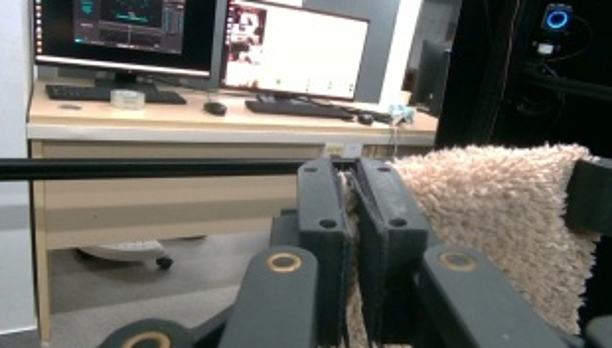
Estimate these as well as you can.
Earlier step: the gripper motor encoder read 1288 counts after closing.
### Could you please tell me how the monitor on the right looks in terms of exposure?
Very bright, partly washed out

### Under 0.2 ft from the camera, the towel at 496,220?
no

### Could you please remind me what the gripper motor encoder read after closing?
1288 counts

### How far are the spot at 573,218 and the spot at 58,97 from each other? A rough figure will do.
5 ft

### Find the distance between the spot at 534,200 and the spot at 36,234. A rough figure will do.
5 ft

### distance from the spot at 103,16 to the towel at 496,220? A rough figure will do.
5 ft

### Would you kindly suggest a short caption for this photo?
Gripper holding fluffy cloth near desk

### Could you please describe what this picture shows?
A dark robot gripper holds a fluffy, pinkish-beige cloth in front of a wooden desk with two lit monitors, keyboards and a mouse.

